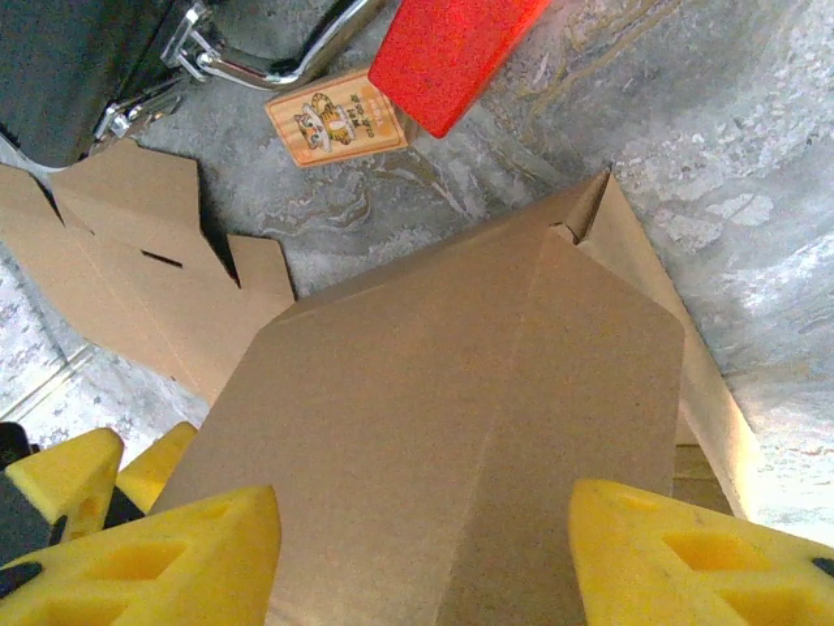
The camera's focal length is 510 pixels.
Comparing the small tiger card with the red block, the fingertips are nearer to the red block.
